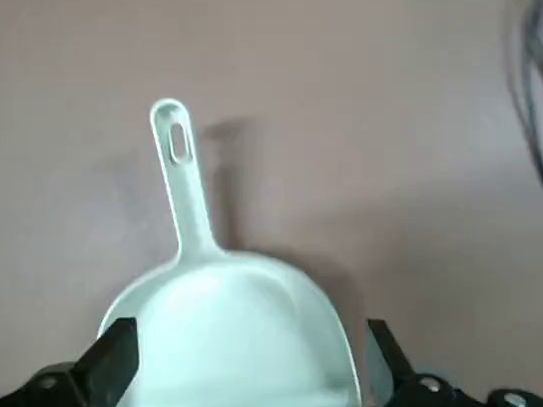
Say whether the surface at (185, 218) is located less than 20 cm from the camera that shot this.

no

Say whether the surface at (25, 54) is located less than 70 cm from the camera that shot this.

yes

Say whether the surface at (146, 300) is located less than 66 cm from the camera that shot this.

yes

